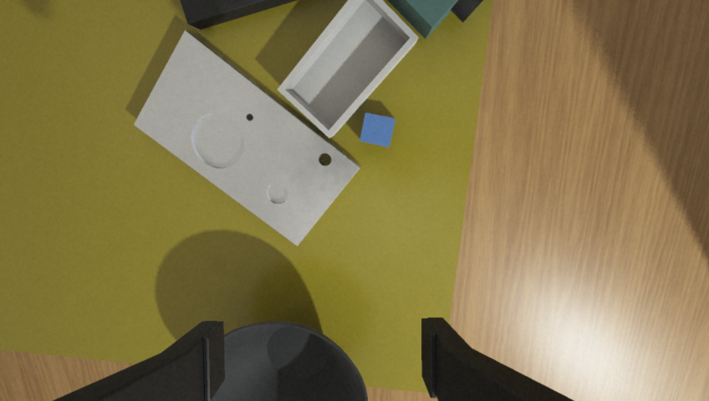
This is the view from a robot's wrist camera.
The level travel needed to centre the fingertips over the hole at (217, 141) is 119 millimeters.
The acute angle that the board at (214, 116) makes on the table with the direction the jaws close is 38°.
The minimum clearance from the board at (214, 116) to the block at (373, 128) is 15 millimeters.
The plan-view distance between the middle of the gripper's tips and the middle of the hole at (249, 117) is 111 millimeters.
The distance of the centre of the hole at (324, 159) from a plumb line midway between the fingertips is 58 millimeters.
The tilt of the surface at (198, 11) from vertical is 90°.
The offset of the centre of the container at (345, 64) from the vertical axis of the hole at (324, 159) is 64 millimeters.
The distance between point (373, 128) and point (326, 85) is 44 millimeters.
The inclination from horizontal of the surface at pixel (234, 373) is 52°.
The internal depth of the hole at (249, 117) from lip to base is 9 millimeters.
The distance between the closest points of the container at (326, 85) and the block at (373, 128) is 6 millimeters.
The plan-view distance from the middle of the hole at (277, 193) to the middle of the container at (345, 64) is 103 millimeters.
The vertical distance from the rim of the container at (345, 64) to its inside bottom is 16 millimeters.
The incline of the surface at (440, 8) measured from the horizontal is 0°.
